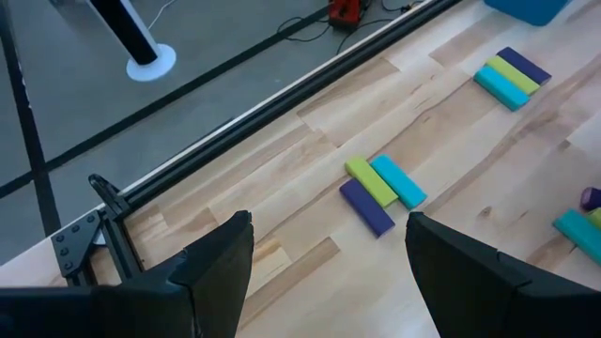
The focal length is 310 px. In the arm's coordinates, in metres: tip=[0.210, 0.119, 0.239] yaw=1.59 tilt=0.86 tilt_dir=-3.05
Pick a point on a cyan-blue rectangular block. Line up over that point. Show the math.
Cyan-blue rectangular block: pixel (411, 196)
Where the gripper would land: (333, 302)
Gap right in the image ~ 0.099 m
Gap up in the image ~ 0.113 m
Image right, in the arm's axes = (cos(yaw), sin(yaw)) = (cos(1.59), sin(1.59)) = (-0.019, 1.000)
Image up, in the arm's axes = (-sin(yaw), cos(yaw)) = (-1.000, -0.019)
Move = gap right * image right + gap up * image up = 0.099 * (-0.019, 1.000) + 0.113 * (-1.000, -0.019) = (-0.115, 0.097) m
New position = tip + move = (0.210, 0.119) + (-0.115, 0.097) = (0.095, 0.216) m
Distance to move = sqrt((-0.115)**2 + 0.097**2) = 0.150 m
Already lined up (within 0.02 m)? 0.150 >= 0.02, so no
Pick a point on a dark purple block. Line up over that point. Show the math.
Dark purple block: pixel (378, 221)
Where the gripper would land: (333, 302)
Gap right in the image ~ 0.057 m
Gap up in the image ~ 0.085 m
Image right, in the arm's axes = (cos(yaw), sin(yaw)) = (cos(1.59), sin(1.59)) = (-0.019, 1.000)
Image up, in the arm's axes = (-sin(yaw), cos(yaw)) = (-1.000, -0.019)
Move = gap right * image right + gap up * image up = 0.057 * (-0.019, 1.000) + 0.085 * (-1.000, -0.019) = (-0.086, 0.055) m
New position = tip + move = (0.210, 0.119) + (-0.086, 0.055) = (0.124, 0.174) m
Distance to move = sqrt((-0.086)**2 + 0.055**2) = 0.102 m
Already lined up (within 0.02 m)? 0.102 >= 0.02, so no
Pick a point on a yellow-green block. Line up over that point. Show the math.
Yellow-green block: pixel (360, 169)
Where the gripper would land: (333, 302)
Gap right in the image ~ 0.041 m
Gap up in the image ~ 0.153 m
Image right, in the arm's axes = (cos(yaw), sin(yaw)) = (cos(1.59), sin(1.59)) = (-0.019, 1.000)
Image up, in the arm's axes = (-sin(yaw), cos(yaw)) = (-1.000, -0.019)
Move = gap right * image right + gap up * image up = 0.041 * (-0.019, 1.000) + 0.153 * (-1.000, -0.019) = (-0.154, 0.038) m
New position = tip + move = (0.210, 0.119) + (-0.154, 0.038) = (0.056, 0.157) m
Distance to move = sqrt((-0.154)**2 + 0.038**2) = 0.159 m
Already lined up (within 0.02 m)? 0.159 >= 0.02, so no
